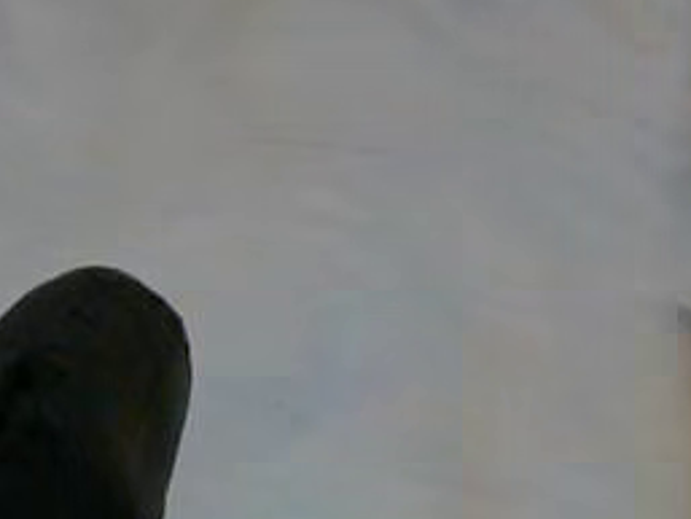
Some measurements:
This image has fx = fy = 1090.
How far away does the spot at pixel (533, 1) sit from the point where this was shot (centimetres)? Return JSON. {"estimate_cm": 47.7}
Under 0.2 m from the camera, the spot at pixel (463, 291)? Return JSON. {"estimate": false}
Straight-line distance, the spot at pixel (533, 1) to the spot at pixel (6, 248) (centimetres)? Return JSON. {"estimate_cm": 24.4}
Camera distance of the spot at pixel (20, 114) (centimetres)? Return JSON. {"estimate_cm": 44.6}
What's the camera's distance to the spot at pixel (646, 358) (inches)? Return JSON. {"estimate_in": 12.3}
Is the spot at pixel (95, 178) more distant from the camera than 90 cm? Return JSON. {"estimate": false}
